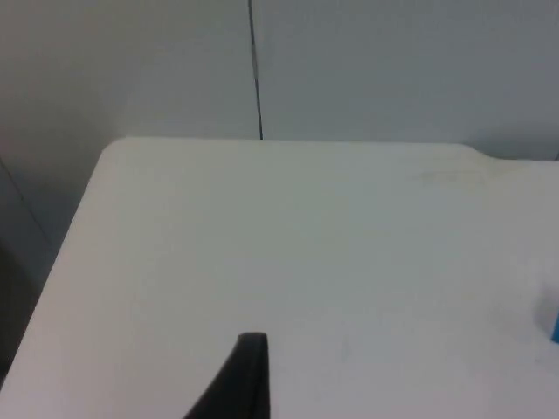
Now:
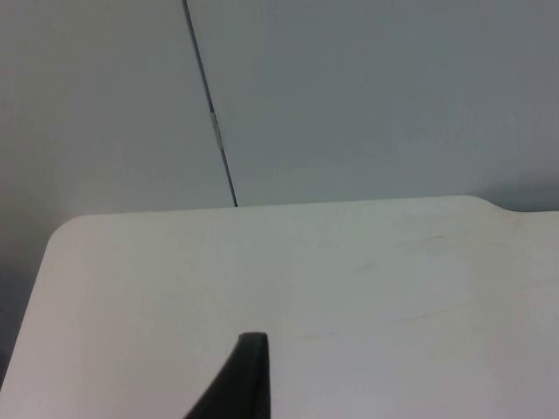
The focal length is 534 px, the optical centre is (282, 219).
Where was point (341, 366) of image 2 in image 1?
[341, 261]
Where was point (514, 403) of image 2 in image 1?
[483, 296]
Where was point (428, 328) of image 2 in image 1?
[417, 239]
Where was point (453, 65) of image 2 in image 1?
[453, 16]
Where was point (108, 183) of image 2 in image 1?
[156, 106]
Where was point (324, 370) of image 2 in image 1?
[327, 263]
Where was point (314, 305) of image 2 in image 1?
[323, 217]
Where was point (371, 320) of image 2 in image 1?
[369, 231]
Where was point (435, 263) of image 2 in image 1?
[427, 193]
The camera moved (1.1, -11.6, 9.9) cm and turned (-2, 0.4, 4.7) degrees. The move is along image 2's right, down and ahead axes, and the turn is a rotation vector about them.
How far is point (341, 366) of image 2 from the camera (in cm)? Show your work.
In image 1: (341, 261)
Lens distortion: small
With the camera's turn undone = (341, 261) rotated by (2, -0.4, -4.7) degrees = (340, 237)
Shift in y = 237 − 366 = -129 px
Pixels from centre = 237 − 219 = 18 px
Depth = (focal length × move down − pixels from centre × move ahead) / shift = (534 × (-11.6) − 18 × 9.9) / (-129) = (-6194.4 − 178.2) / (-129) = -6372.6 / (-129) = 49.4 cm
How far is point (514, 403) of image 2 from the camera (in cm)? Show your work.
In image 1: (483, 296)
Lens distortion: small
With the camera's turn undone = (483, 296) rotated by (2, -0.4, -4.7) degrees = (483, 260)
Shift in y = 260 − 403 = -143 px
Pixels from centre = 260 − 219 = 41 px
Depth = (focal length × move down − pixels from centre × move ahead) / shift = (534 × (-11.6) − 41 × 9.9) / (-143) = (-6194.4 − 405.9) / (-143) = -6600.3 / (-143) = 46.2 cm
